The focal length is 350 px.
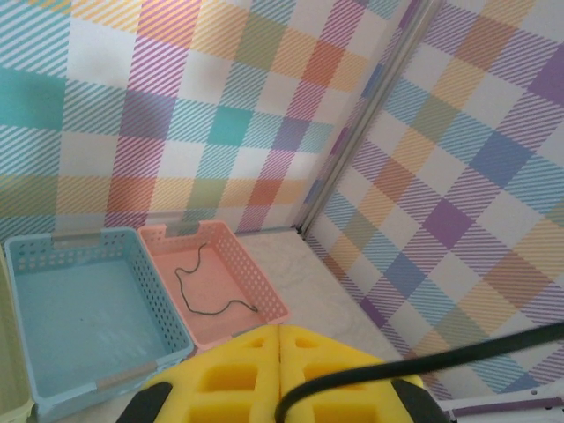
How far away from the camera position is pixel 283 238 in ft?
3.334

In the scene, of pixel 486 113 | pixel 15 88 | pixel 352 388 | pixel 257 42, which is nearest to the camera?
pixel 352 388

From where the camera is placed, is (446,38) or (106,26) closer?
(106,26)

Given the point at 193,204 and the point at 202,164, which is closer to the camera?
the point at 202,164

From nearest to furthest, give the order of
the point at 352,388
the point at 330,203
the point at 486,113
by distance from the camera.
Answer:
the point at 352,388
the point at 486,113
the point at 330,203

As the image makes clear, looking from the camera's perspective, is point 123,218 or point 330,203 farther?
point 330,203

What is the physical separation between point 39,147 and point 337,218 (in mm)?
759

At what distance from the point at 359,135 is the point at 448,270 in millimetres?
411

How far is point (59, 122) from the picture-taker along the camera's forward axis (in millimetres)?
544

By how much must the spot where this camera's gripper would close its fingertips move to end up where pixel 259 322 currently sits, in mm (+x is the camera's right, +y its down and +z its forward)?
(-37, 196, 632)

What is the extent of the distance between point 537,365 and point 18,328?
895mm

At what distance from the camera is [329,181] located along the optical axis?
40.19 inches

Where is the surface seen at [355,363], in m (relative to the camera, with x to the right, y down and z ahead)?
(0.016, 0.031, 0.070)

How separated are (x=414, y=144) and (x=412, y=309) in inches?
16.33

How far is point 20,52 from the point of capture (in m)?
0.463

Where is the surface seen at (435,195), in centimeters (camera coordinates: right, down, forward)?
(37.5, -4.1, 81.4)

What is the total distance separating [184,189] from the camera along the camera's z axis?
0.774 meters

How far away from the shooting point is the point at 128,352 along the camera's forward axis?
567 millimetres

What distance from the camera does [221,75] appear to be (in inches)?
25.36

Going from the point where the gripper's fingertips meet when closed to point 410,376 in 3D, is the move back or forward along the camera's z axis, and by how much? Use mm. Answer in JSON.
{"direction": "back", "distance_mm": 29}

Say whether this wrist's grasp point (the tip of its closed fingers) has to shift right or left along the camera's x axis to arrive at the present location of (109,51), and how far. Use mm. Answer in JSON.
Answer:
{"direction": "left", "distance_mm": 254}

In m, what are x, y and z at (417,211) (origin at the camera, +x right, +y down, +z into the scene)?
(0.346, -0.004, 0.852)

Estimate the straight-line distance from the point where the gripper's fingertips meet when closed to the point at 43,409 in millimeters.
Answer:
479

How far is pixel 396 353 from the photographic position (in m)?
0.816

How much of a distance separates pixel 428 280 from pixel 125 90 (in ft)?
2.518

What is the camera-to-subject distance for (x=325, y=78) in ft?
2.592

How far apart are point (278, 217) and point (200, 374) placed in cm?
97.4
